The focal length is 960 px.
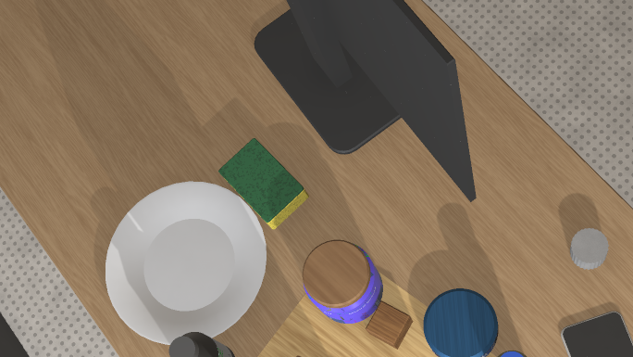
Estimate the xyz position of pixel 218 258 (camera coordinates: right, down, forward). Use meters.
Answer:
(-0.122, 0.100, 1.200)

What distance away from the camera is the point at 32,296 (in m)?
2.034

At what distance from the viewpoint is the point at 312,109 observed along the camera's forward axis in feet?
4.047

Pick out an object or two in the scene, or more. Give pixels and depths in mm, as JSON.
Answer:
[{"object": "block", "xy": [389, 325], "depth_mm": 1094}, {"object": "sponge", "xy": [264, 184], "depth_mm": 1184}, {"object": "can", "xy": [461, 326], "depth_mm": 1079}, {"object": "monitor", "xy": [379, 49], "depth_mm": 943}]

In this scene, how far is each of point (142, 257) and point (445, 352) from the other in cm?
40.6

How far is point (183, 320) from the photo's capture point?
1178 mm

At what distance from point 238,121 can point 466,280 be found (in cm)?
36.7

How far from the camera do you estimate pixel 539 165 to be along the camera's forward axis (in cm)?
115.8

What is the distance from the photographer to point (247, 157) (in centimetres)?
120.1

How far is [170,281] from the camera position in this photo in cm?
120.3

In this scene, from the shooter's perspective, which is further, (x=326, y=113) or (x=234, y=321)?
(x=326, y=113)

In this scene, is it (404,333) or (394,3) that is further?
(404,333)

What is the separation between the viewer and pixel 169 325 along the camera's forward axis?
3.860ft

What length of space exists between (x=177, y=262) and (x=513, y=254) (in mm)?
417

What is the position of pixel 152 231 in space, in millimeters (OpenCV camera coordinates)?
(-209, 67, 1227)

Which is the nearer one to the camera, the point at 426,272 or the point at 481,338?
the point at 481,338

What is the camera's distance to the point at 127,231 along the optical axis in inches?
48.21

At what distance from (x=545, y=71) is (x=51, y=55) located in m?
1.041
